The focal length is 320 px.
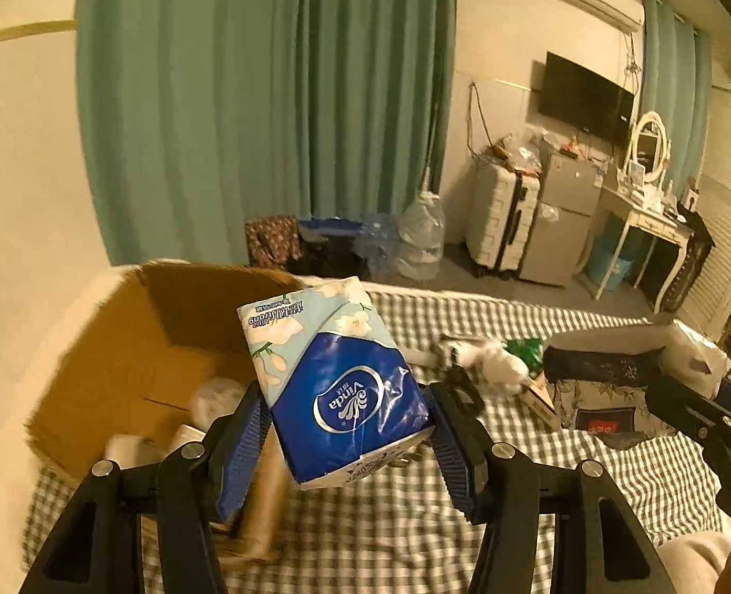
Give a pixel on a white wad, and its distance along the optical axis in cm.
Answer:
(212, 398), 25.8 cm

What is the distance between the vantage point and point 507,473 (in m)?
0.07

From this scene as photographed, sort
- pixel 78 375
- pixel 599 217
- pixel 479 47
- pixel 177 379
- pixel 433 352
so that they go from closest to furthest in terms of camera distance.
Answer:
pixel 78 375
pixel 177 379
pixel 433 352
pixel 479 47
pixel 599 217

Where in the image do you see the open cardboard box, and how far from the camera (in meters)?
[112, 356], 0.278 meters

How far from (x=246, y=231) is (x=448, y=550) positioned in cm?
150.8

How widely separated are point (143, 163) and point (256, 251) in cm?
90.0

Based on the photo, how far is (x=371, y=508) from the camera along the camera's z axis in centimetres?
27.3

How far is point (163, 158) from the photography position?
70.0 cm

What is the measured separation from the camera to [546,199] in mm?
1431

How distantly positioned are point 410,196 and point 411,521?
6.340 feet

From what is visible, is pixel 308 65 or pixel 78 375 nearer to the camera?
pixel 78 375

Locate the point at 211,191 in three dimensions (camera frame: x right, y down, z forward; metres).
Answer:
(-0.529, -0.369, 0.986)

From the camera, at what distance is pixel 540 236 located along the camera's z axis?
5.077 feet

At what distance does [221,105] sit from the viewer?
0.92m

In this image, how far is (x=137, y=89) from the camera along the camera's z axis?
50.7 centimetres

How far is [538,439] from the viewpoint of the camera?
13.33 inches

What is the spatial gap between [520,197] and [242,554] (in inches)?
66.76

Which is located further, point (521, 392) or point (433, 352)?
point (433, 352)

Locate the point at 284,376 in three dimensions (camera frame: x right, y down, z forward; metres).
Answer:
(-0.028, 0.027, 0.105)
